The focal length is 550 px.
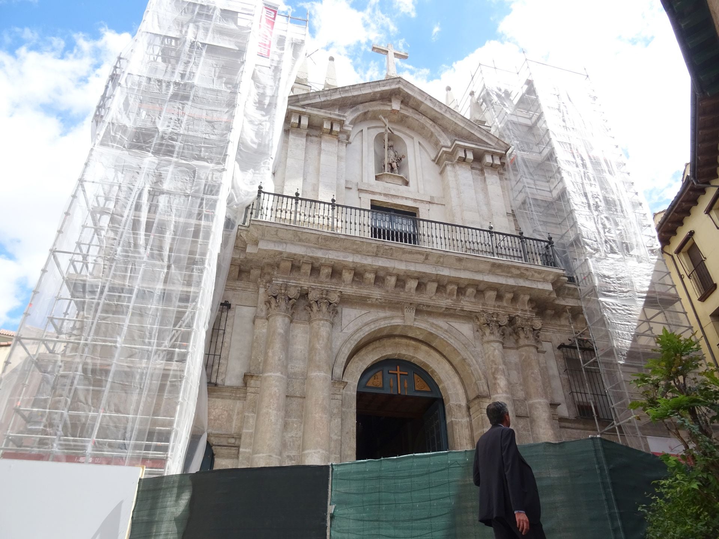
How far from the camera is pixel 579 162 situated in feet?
50.7

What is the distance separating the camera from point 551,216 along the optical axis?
49.4ft

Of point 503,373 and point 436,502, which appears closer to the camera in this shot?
point 436,502

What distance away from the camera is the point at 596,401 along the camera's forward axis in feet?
39.6

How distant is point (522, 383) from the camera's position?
450 inches

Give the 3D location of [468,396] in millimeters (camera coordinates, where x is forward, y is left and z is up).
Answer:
(11359, -2254, -2617)

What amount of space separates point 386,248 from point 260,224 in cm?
261

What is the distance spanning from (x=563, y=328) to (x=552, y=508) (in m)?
8.27

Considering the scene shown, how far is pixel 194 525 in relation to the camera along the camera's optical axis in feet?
18.1

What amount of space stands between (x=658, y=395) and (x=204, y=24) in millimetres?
12385

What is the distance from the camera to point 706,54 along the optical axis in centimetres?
716

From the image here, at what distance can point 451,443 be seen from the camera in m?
10.8

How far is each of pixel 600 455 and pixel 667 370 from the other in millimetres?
2826

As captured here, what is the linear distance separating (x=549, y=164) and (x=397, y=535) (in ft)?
43.9

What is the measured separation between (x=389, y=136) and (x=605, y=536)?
12.8 metres

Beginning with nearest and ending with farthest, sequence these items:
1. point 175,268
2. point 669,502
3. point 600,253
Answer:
point 669,502 → point 175,268 → point 600,253

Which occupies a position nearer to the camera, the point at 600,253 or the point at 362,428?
the point at 600,253

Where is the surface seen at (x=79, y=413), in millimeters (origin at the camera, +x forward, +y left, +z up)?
(7133, 3634, -1862)

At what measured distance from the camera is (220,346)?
10602mm

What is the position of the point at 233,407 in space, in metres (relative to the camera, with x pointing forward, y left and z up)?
(9.97, 2.29, -2.50)

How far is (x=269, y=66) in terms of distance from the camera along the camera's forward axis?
45.9ft

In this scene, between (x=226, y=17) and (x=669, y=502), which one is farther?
(x=226, y=17)

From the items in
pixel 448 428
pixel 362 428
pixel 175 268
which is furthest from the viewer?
pixel 362 428
